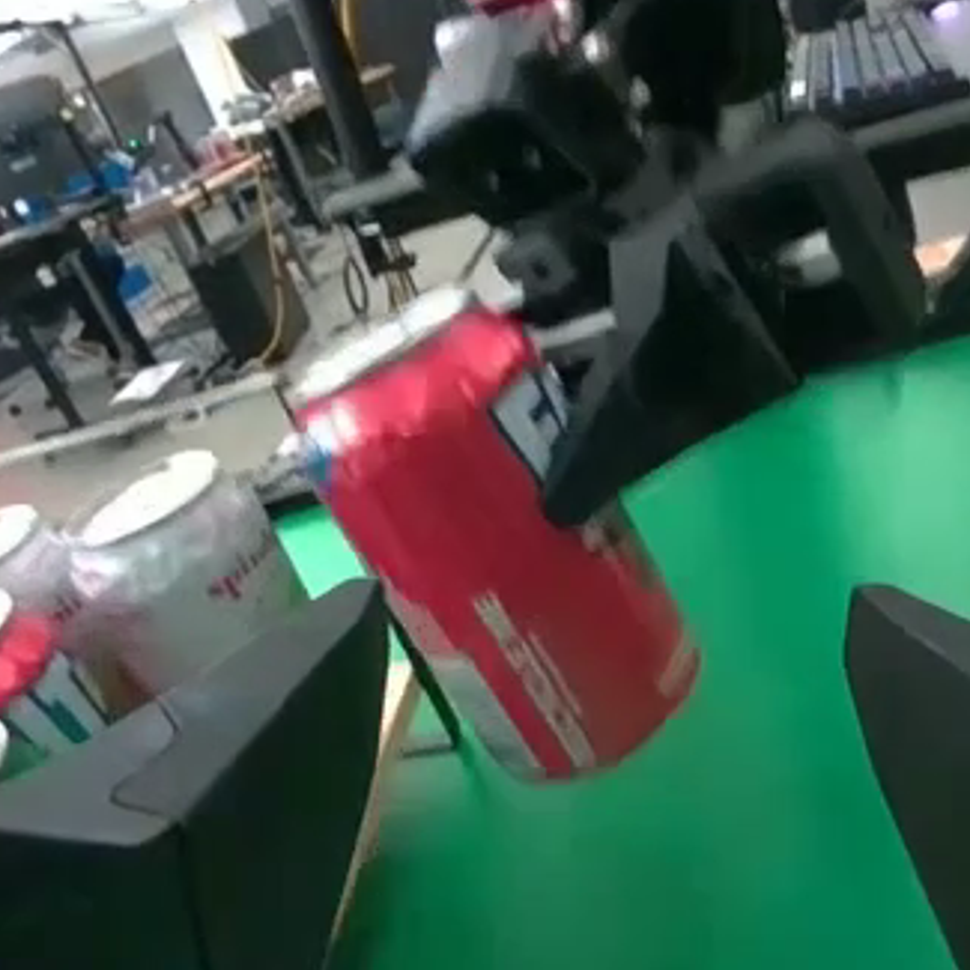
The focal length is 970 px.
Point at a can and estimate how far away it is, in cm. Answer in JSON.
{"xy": [532, 604], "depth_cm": 22.7}
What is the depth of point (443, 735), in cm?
42.5
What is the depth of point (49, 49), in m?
4.514
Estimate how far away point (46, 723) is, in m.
0.267
